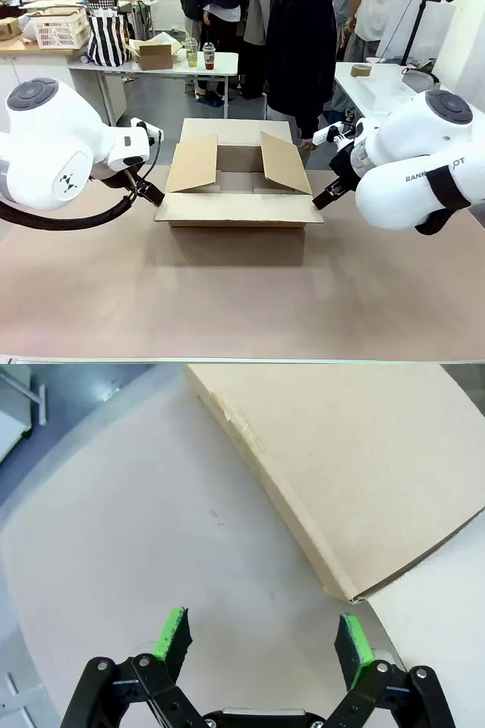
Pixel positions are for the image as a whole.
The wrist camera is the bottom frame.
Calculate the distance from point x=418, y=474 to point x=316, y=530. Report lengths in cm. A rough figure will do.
7 cm
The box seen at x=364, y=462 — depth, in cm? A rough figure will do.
13 cm.
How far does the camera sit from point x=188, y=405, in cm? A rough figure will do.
Roughly 28 cm from the viewpoint.
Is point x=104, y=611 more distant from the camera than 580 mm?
no
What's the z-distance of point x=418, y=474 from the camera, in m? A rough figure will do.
Close to 0.12 m.
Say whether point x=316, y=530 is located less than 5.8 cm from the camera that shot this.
no
